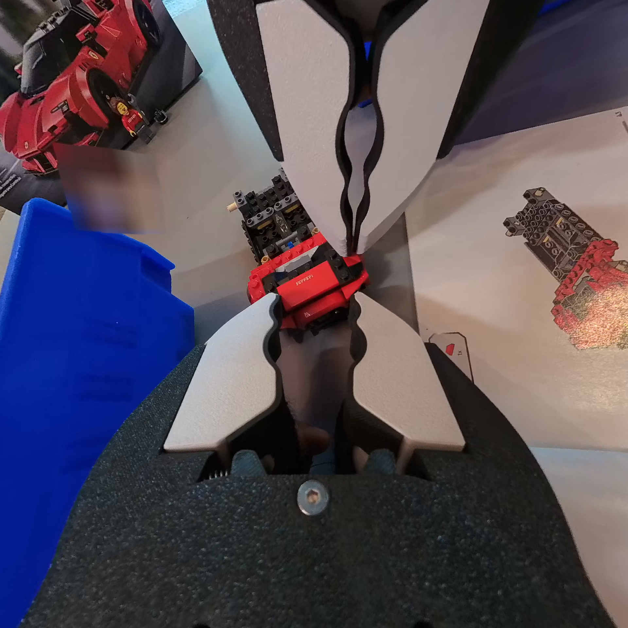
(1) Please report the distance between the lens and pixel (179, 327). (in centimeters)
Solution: roughly 16.7 centimeters
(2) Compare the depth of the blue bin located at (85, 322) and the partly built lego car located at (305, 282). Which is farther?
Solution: the partly built lego car
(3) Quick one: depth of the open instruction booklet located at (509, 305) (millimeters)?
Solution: roughly 136 millimeters
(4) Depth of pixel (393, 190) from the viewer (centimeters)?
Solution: roughly 10.7 centimeters
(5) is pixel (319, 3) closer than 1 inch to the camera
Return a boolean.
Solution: false
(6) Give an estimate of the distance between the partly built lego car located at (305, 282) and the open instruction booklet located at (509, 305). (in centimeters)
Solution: roughly 10.6 centimeters
